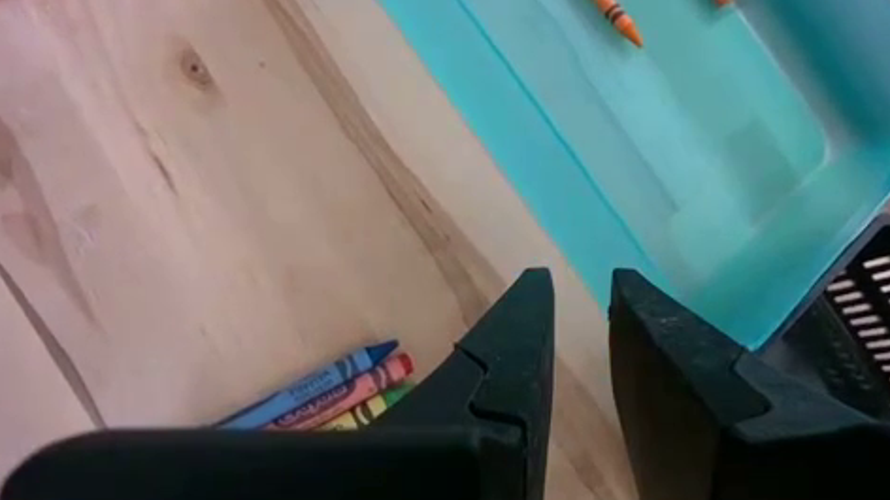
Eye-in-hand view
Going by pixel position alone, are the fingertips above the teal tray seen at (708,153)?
No.
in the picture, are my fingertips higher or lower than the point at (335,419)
Higher.
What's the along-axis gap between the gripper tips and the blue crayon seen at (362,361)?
9.0cm.
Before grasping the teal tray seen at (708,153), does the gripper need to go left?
No.
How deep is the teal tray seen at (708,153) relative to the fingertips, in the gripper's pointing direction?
19.5cm.
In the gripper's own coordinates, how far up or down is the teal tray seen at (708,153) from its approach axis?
Down: 3.0cm.
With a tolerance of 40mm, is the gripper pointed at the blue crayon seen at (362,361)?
No.
